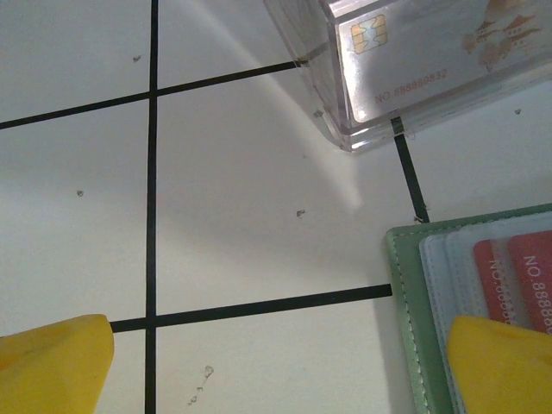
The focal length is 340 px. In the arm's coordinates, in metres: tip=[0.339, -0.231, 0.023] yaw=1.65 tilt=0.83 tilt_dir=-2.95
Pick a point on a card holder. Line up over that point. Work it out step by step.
Card holder: pixel (412, 321)
Where the gripper would land: (286, 334)
Gap right in the picture ~ 0.040 m
Gap up in the picture ~ 0.004 m
Picture right, in the arm's axes = (cos(yaw), sin(yaw)) = (cos(1.65), sin(1.65)) = (-0.079, 0.997)
Picture up, in the arm's axes = (-sin(yaw), cos(yaw)) = (-0.997, -0.079)
Move = gap right * picture right + gap up * picture up = 0.040 * (-0.079, 0.997) + 0.004 * (-0.997, -0.079) = (-0.007, 0.040) m
Target = tip + move = (0.339, -0.231) + (-0.007, 0.040) = (0.332, -0.191) m
Length of the move = sqrt((-0.007)**2 + 0.040**2) = 0.041 m
Lined up to begin with (within 0.02 m)? 0.041 >= 0.02, so no
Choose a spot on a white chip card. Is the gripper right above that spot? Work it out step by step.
White chip card: pixel (415, 60)
Where the gripper would land: (286, 334)
Gap right in the picture ~ 0.047 m
Gap up in the picture ~ 0.087 m
Picture right, in the arm's axes = (cos(yaw), sin(yaw)) = (cos(1.65), sin(1.65)) = (-0.079, 0.997)
Picture up, in the arm's axes = (-sin(yaw), cos(yaw)) = (-0.997, -0.079)
Move = gap right * picture right + gap up * picture up = 0.047 * (-0.079, 0.997) + 0.087 * (-0.997, -0.079) = (-0.090, 0.040) m
Target = tip + move = (0.339, -0.231) + (-0.090, 0.040) = (0.249, -0.191) m
Length of the move = sqrt((-0.090)**2 + 0.040**2) = 0.098 m
Lined up (within 0.02 m)? 0.098 >= 0.02, so no
